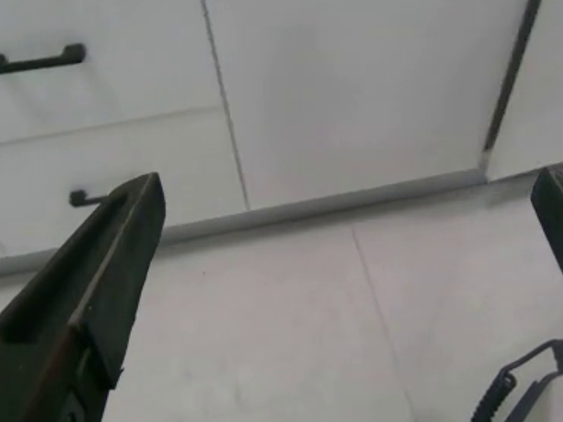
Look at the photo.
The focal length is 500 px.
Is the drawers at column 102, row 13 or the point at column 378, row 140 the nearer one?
The drawers at column 102, row 13 sits closer.
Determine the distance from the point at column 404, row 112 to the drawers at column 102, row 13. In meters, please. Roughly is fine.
Estimated: 0.40 m.
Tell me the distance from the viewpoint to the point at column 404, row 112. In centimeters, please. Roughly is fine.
Approximately 70 cm.
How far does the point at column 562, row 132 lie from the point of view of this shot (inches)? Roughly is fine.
Roughly 32 in from the viewpoint.
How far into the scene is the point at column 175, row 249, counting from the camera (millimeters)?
878 mm.
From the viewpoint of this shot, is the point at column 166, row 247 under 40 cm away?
No
